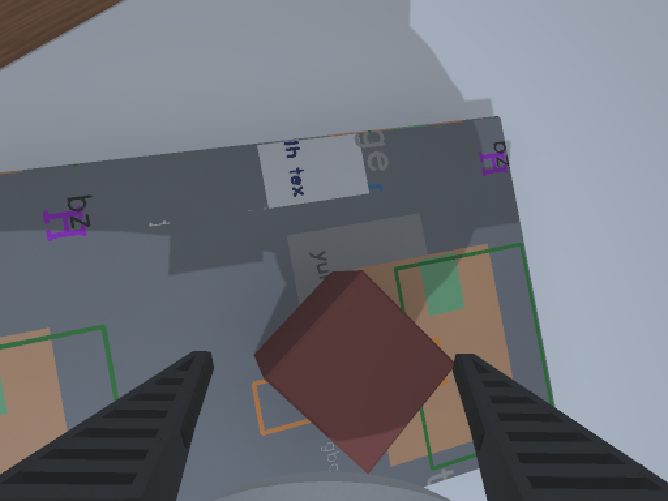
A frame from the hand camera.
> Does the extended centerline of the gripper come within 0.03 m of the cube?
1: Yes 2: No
1
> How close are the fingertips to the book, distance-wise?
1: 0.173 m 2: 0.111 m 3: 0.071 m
3
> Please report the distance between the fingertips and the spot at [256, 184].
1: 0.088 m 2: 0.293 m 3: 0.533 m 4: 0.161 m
1
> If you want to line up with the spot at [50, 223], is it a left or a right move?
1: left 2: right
1
